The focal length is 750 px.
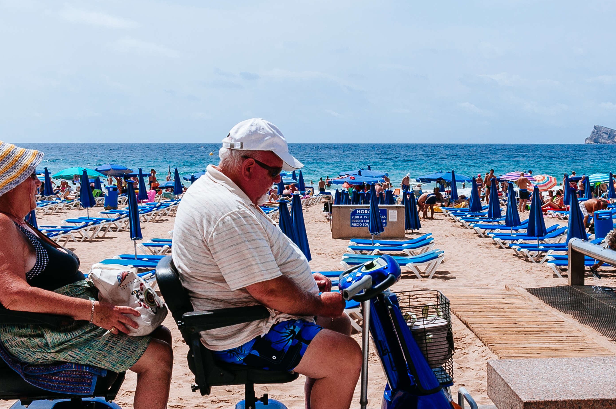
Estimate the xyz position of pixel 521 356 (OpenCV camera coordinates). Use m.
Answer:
(1.61, 1.15, 5.59)

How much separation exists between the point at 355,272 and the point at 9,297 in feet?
4.04

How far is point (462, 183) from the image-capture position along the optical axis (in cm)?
3665

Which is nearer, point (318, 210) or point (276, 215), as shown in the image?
point (276, 215)

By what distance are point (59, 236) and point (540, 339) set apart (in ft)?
43.5

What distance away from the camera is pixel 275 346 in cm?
262

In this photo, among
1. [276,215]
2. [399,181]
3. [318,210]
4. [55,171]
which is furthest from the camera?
[399,181]

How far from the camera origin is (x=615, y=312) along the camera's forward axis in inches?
283

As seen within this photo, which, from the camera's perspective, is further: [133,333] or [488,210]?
[488,210]

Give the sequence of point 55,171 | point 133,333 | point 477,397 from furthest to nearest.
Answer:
point 55,171 → point 477,397 → point 133,333

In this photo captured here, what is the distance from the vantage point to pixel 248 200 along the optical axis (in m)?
2.73

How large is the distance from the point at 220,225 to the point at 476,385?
306 centimetres

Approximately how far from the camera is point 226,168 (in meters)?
2.74

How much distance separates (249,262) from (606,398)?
1364 millimetres

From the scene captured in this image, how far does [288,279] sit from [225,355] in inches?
14.1

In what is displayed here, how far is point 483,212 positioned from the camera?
21347 mm

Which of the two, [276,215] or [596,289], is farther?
[276,215]

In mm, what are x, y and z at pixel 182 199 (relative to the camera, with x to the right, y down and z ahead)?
(-447, -15, 2704)

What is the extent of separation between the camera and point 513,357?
5614mm

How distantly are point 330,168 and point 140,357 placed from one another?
67814 mm

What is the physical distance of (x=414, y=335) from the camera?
2764 mm

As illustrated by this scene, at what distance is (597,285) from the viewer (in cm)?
932

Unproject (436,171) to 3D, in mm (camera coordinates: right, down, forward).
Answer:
(11611, -2966, 67973)
